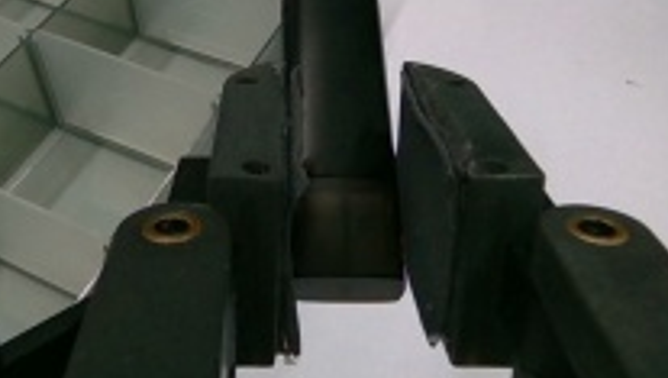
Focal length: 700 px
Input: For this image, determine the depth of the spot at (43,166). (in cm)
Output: ~21.5 cm.
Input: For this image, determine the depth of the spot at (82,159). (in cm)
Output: ~21.8 cm.
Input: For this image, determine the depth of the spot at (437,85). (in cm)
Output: ~9.9 cm.
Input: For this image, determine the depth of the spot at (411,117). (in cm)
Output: ~9.6 cm.
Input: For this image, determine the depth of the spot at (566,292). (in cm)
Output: ~6.9 cm.
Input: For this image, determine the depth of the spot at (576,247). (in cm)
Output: ~7.3 cm.
